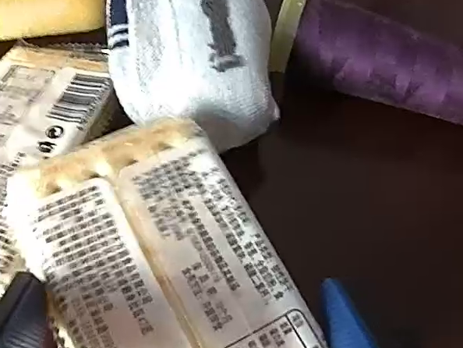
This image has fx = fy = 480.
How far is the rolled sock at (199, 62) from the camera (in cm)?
16.7
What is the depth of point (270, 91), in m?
0.157
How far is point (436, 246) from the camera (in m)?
0.146
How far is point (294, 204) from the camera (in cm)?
16.0
